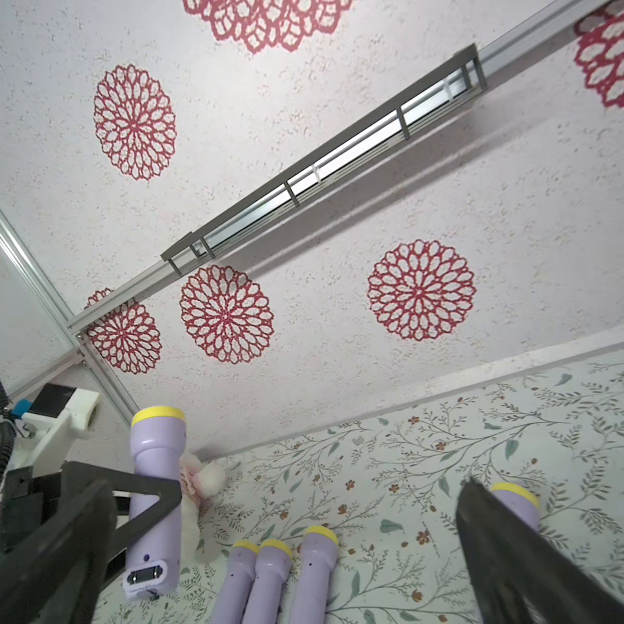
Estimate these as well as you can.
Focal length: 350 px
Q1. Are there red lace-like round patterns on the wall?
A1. Yes, several red round patterns decorate the wall.

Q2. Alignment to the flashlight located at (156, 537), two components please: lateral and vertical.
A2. 0.088 m left / 0.143 m down

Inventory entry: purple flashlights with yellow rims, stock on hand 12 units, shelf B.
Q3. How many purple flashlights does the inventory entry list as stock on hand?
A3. 12 units

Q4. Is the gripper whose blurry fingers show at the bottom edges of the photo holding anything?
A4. No, its fingers are apart with nothing gripped between them.

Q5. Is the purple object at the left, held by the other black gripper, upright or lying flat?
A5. Roughly upright

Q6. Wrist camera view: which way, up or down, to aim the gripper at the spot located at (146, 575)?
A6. Down

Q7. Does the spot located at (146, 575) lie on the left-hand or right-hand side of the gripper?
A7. Left

